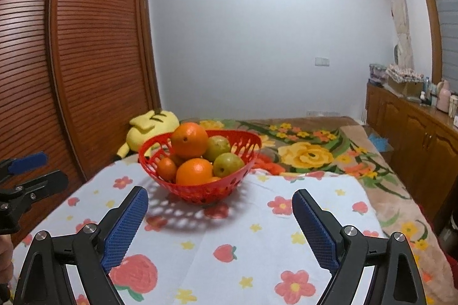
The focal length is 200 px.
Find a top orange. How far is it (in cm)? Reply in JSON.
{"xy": [189, 139], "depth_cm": 35.6}
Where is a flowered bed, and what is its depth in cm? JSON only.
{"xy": [313, 147], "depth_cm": 105.1}
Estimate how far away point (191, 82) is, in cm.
224.2
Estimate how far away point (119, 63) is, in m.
0.994
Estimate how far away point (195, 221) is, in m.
0.320
